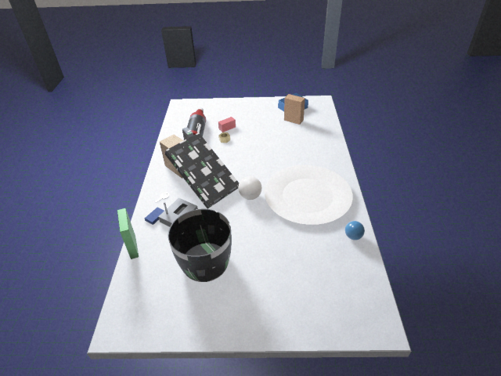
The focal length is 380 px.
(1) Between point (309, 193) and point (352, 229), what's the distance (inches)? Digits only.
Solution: 8.3
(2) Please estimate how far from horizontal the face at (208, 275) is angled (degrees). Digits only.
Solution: 79
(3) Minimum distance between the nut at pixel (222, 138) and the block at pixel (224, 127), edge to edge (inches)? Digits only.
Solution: 1.1
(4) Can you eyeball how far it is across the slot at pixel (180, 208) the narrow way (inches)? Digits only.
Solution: 0.8
